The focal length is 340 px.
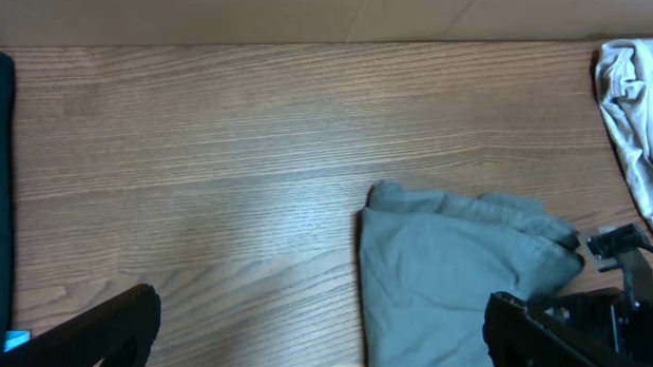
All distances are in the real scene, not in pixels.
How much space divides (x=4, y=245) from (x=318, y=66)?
0.37m

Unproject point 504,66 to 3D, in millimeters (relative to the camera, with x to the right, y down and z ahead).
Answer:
(253, -165, 484)

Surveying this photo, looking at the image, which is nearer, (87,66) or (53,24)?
(53,24)

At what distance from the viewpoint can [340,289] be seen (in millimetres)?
377

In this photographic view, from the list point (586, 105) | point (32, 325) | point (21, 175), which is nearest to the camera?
point (32, 325)

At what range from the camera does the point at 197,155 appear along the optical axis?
1.234ft

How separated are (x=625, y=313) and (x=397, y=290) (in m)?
0.20

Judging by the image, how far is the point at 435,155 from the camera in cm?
43.4

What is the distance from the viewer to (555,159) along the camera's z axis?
46.9cm

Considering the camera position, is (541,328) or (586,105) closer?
(541,328)

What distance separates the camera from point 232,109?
394 mm

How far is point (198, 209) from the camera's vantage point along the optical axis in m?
0.36

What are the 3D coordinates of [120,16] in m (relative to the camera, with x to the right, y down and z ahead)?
(-0.202, -0.164, 0.332)

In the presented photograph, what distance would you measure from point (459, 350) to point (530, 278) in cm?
12.5

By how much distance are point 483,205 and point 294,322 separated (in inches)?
10.30

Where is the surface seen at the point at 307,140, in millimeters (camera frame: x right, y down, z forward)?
(-23, -50, 404)

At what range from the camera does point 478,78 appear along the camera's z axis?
0.47 metres

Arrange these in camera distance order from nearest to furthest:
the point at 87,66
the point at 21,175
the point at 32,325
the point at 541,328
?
the point at 541,328, the point at 32,325, the point at 21,175, the point at 87,66

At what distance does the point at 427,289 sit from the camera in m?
0.39

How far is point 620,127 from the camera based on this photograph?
484 millimetres

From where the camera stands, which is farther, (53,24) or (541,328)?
(53,24)

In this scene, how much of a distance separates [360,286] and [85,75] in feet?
1.25

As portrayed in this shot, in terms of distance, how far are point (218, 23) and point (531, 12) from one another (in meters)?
0.39
